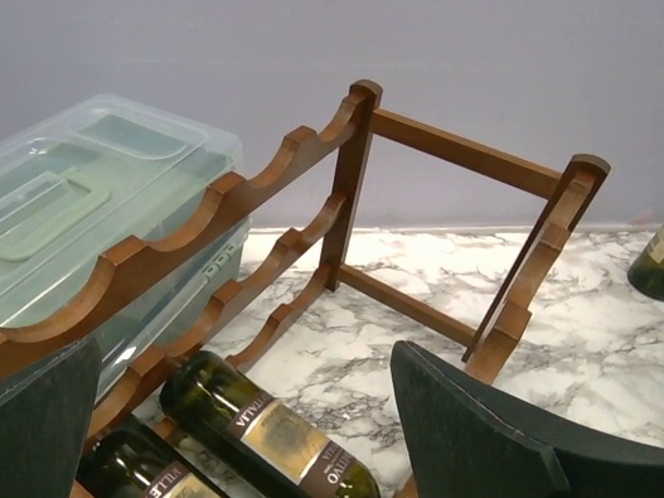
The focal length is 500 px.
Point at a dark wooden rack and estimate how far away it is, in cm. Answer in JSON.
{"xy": [132, 265], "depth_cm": 30.0}
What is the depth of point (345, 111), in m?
0.457
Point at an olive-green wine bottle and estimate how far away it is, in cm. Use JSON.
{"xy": [284, 457], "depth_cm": 40.0}
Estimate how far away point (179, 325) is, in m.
0.477
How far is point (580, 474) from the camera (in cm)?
6.1
